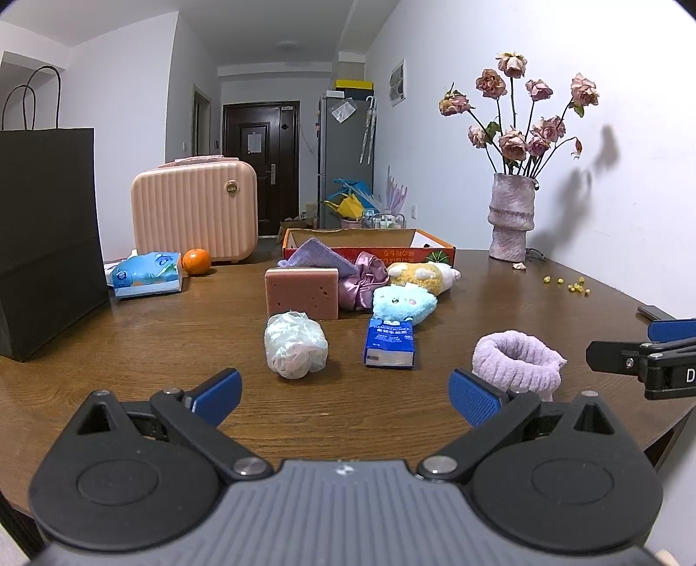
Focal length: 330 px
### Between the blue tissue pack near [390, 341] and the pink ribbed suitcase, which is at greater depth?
The pink ribbed suitcase.

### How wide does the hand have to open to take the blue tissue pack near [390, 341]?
0.052 meters.

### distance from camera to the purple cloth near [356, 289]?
0.470 meters.

